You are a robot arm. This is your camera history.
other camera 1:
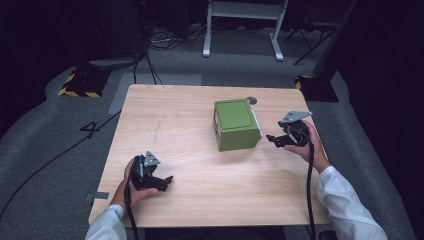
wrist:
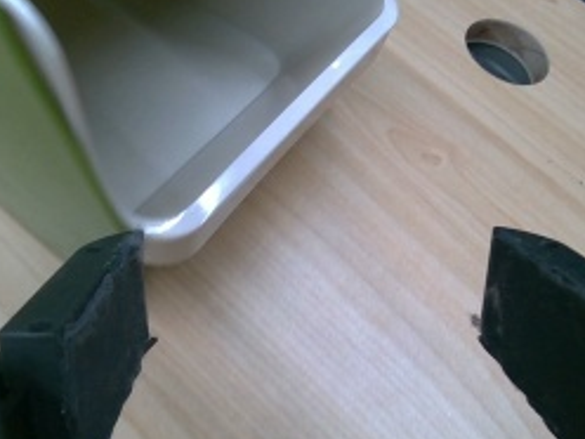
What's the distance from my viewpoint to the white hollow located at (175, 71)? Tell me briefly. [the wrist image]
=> Maybe 9.6 inches.
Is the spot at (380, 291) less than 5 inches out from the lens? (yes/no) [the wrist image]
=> no
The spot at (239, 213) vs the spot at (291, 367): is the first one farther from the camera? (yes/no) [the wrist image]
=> yes
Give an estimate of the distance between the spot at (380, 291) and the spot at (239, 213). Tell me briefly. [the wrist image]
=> I'd say 2.6 inches.
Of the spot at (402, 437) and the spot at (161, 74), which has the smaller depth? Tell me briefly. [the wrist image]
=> That's the spot at (402, 437).
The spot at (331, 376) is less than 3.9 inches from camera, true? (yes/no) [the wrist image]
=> no
